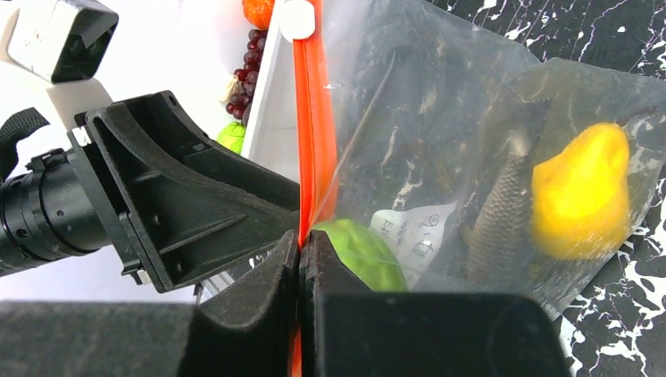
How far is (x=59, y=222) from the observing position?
0.673 feet

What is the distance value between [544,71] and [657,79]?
0.08 m

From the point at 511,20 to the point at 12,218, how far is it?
15.98 inches

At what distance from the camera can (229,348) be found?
1.83 inches

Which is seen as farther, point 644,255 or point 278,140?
point 278,140

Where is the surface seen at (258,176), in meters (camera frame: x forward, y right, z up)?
(0.255, -0.049, 0.008)

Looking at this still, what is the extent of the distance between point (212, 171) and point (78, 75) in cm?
9.0

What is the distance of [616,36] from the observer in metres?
0.29

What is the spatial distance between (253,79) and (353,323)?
622 millimetres

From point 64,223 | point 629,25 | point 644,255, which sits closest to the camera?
point 64,223

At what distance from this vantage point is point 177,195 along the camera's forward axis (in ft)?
0.66

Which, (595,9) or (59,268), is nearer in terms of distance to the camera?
(595,9)

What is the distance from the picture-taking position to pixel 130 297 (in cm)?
71.1

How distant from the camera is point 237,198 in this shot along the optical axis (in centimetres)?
20.5

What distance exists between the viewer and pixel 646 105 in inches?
10.64

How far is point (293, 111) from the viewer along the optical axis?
1.477 feet

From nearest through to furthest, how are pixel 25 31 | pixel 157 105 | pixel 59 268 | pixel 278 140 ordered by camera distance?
pixel 25 31 → pixel 157 105 → pixel 278 140 → pixel 59 268

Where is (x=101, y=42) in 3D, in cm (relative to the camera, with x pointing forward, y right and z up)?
(21.0, -12.8, 8.1)

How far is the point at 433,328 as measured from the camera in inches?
1.27

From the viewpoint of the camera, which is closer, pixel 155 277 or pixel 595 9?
pixel 155 277

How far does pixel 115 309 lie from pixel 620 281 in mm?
331

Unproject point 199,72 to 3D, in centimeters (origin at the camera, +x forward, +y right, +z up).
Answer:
(64.0, -22.3, 19.3)

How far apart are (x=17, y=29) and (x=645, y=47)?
15.15 inches
